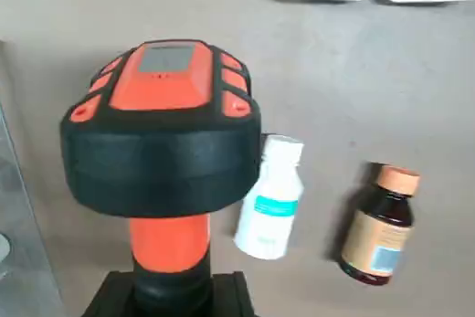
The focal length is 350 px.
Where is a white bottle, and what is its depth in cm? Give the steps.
Location: (269, 208)
Edge pixels: (256, 256), (288, 137)
Span in the image = √((288 − 256)² + (256 − 137)²) = 123 px
Physical span ≈ 10.1 cm
Depth = focal length × physical span / span in the image = 350 × 10.1 / 123 = 28.7 cm
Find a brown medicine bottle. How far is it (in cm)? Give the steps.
Location: (383, 220)
Edge pixels: (360, 279), (404, 169)
Span in the image = √((404 − 360)² + (279 − 169)²) = 118 px
Physical span ≈ 10.0 cm
Depth = focal length × physical span / span in the image = 350 × 10.0 / 118 = 29.7 cm
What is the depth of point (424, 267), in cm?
34.1
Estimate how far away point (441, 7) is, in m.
0.268
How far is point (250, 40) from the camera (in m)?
0.280
